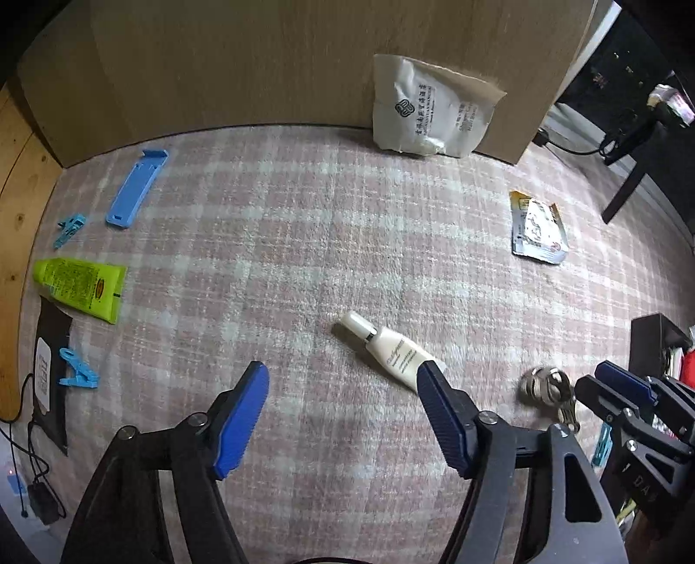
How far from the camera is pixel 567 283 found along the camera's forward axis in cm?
17.0

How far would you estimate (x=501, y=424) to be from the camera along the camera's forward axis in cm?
6.7

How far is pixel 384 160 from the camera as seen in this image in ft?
0.589

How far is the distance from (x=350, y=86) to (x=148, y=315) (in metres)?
0.212

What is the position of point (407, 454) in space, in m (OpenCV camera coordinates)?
(0.040, 0.102, 0.146)

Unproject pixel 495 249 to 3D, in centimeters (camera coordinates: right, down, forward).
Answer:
(11.2, -3.5, 17.1)

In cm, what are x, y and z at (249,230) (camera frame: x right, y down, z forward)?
(-6.4, -4.4, 16.6)

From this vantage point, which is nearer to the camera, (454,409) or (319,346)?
(454,409)

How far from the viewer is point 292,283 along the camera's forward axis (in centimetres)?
16.2

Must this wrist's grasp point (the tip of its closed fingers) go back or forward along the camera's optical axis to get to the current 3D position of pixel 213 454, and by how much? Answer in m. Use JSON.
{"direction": "back", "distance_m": 0.071}

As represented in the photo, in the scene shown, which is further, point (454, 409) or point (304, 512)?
point (304, 512)

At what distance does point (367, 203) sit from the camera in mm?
173

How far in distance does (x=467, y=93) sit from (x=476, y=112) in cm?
1.9

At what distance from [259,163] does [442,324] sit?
17.3 centimetres

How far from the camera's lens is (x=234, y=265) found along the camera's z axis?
16.1cm

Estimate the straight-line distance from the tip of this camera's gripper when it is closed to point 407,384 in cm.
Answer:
4.5

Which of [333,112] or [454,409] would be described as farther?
[333,112]

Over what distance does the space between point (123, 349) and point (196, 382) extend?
0.073m

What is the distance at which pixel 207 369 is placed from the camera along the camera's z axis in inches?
5.83

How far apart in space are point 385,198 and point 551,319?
16.2 centimetres

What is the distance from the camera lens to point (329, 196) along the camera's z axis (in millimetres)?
173

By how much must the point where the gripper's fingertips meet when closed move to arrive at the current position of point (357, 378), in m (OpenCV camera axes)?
(0.008, 0.014, 0.023)

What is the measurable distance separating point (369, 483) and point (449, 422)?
105 millimetres

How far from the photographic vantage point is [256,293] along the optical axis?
15.9 centimetres

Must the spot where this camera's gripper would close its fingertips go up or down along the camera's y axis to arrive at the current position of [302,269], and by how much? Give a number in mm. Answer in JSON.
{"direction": "up", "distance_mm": 52}
